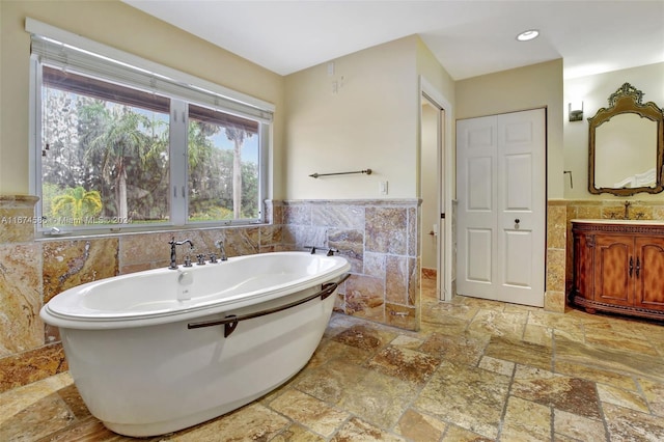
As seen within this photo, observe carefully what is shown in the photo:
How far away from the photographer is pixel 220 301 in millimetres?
1419

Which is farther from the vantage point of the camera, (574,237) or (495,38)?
(574,237)

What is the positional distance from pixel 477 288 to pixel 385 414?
241 cm

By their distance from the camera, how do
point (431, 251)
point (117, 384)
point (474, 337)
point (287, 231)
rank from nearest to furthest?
1. point (117, 384)
2. point (474, 337)
3. point (287, 231)
4. point (431, 251)

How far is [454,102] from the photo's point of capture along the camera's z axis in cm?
356

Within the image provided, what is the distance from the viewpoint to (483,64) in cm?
315

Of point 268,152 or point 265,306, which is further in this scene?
point 268,152

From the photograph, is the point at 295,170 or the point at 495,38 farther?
the point at 295,170

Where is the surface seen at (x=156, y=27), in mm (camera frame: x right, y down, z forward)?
(-1346, -1481, 2385)

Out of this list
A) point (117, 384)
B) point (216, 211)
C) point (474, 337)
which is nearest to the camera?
point (117, 384)

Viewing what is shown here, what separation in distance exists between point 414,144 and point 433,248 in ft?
7.29

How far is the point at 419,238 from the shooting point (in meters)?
2.64

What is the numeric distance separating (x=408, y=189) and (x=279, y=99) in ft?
6.04

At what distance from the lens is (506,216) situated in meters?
3.34

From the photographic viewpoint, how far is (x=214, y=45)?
9.12 feet

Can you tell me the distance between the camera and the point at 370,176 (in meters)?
2.86

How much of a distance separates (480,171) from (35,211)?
3.83 meters

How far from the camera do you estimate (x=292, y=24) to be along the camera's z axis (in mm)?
2451

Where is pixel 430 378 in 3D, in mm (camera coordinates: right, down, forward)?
(605, 970, 1923)

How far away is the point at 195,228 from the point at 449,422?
7.65 feet

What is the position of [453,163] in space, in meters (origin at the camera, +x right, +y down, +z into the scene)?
(1.40, -0.66, 3.58)

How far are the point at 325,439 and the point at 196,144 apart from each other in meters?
2.46

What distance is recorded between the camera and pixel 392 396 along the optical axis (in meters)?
1.74
